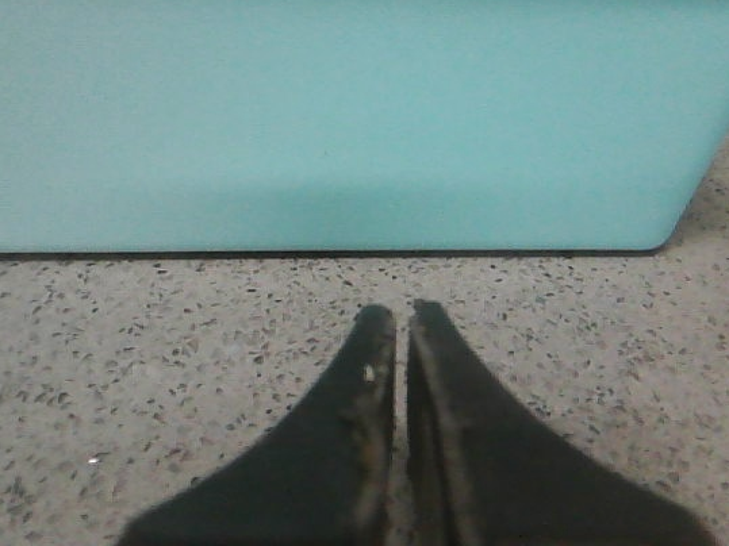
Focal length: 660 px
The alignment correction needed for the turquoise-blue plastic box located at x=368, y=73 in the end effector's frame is 1 cm left and 4 cm up.
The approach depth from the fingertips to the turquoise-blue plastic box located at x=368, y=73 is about 6 cm.
